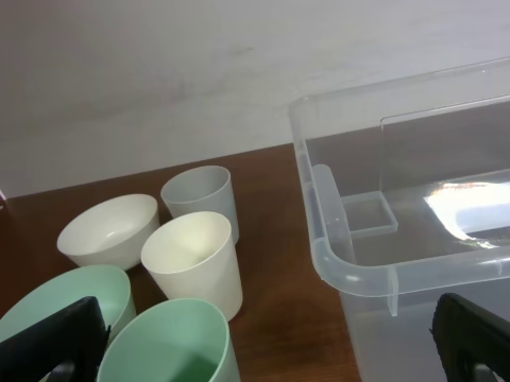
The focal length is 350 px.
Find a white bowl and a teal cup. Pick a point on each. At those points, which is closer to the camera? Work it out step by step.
White bowl: at (103, 238), depth ~ 45.0 cm
Teal cup: at (171, 348), depth ~ 23.7 cm
Compare the depths: 23.7 < 45.0
Closer to the camera: teal cup
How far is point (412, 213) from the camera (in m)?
0.381
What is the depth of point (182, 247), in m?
0.321
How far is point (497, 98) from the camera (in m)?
0.369
